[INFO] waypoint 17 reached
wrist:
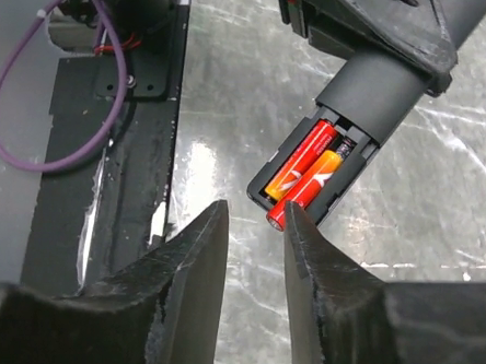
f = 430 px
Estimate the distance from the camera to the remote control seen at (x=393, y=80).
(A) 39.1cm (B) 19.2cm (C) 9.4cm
B
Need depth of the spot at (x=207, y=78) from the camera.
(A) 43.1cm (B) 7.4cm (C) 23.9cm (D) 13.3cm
A
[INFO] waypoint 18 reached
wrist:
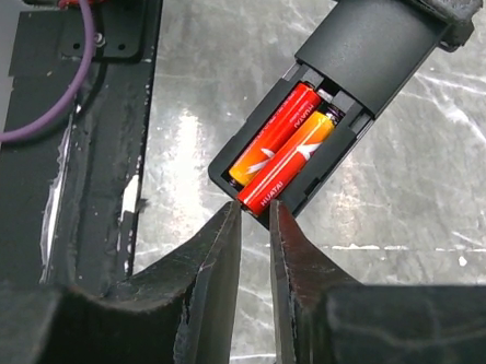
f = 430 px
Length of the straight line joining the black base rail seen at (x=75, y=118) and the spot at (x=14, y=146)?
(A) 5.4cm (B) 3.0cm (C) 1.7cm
A
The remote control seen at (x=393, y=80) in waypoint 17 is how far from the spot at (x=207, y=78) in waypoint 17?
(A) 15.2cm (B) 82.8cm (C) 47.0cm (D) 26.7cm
D
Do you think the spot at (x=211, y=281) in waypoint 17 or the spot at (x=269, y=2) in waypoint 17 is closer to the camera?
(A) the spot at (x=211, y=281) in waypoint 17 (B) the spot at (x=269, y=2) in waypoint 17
A
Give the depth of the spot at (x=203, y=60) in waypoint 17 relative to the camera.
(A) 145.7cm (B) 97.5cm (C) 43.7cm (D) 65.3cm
C
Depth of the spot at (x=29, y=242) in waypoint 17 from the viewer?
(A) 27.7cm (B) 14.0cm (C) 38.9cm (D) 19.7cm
C
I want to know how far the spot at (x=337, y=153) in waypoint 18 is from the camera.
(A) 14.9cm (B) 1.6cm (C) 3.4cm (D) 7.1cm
A
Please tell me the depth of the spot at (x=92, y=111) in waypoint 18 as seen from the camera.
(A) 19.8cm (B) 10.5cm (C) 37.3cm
C
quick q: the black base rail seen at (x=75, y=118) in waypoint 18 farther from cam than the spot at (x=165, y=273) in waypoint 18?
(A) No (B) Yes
B
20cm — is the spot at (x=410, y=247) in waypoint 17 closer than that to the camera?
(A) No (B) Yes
A
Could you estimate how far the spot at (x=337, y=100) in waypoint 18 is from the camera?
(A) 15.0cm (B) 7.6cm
A
